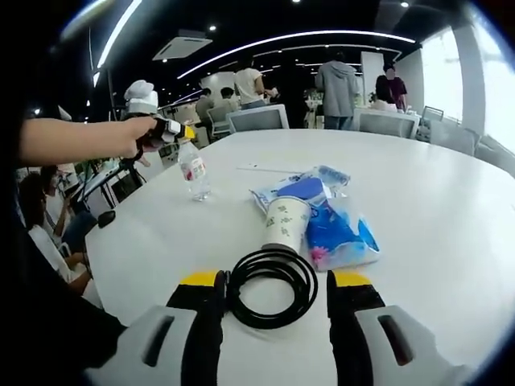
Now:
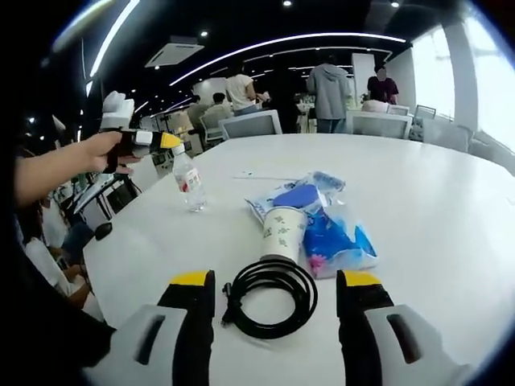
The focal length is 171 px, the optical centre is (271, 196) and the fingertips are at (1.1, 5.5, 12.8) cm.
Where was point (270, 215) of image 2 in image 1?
[273, 205]
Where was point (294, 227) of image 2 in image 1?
[298, 217]
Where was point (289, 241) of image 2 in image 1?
[291, 231]
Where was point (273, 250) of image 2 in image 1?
[275, 239]
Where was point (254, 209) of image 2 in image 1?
[258, 199]
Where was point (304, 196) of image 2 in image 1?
[309, 189]
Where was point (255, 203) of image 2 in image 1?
[259, 193]
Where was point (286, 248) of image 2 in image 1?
[288, 238]
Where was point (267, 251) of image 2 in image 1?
[269, 240]
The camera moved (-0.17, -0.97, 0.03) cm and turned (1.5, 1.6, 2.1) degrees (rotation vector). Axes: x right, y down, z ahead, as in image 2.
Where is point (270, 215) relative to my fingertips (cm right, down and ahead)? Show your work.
Match in image 1: (273, 205)
Lens distortion: small
Without the rotation = (273, 205) rotated by (-1.5, -1.6, -2.1) degrees = (269, 210)
Disparity in y = 210 - 215 = -5 px, too small to triangulate
Depth: about 26.8 cm
Right of the camera = (x - centre x) * depth / focal length = (270 - 271) * 26.8 / 171 = -0.2 cm
Down from the camera = (y - centre y) * depth / focal length = (215 - 196) * 26.8 / 171 = 3.0 cm
From the fingertips = (right, down, depth) - fingertips = (-0.2, 3.0, 26.8) - (1.1, 5.5, 12.8) = (-1.3, -2.5, 14.0) cm
Would closing now pinch that exact spot? no
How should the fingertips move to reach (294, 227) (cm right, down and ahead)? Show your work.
Match in image 1: (298, 217)
Lens distortion: small
Without the rotation = (298, 217) rotated by (-1.5, -1.6, -2.1) degrees = (294, 221)
Disparity in y = 221 - 227 = -6 px, too small to triangulate
Depth: about 24.3 cm
Right of the camera: about 3.4 cm
Down from the camera: about 4.5 cm
From the fingertips = (right, down, depth) - fingertips = (3.4, 4.5, 24.3) - (1.1, 5.5, 12.8) = (2.3, -1.0, 11.5) cm
Would closing now pinch that exact spot? no
